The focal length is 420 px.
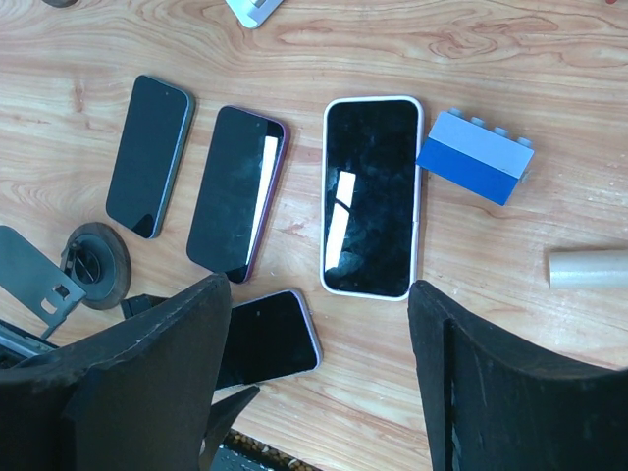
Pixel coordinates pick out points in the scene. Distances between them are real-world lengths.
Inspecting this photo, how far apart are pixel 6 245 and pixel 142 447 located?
0.386 m

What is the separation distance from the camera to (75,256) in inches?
17.65

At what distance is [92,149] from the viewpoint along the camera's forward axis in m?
0.447

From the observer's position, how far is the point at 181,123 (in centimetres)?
38.5

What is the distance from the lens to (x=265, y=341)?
1.215ft

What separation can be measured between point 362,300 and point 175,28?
0.977ft

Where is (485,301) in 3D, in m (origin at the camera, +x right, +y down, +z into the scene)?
(0.124, 0.048, 0.299)

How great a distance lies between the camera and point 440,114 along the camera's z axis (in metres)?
0.299

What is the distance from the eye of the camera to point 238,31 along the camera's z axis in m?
0.362

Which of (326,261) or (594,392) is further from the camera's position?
(326,261)

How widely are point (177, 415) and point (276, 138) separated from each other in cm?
27.1

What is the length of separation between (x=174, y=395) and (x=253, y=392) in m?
0.290

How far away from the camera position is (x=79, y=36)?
44.0 centimetres

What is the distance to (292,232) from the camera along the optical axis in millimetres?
359

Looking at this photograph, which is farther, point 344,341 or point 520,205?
point 344,341

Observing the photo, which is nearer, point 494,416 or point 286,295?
point 494,416

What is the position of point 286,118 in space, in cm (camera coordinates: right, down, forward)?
(-2.3, -9.7, 35.1)
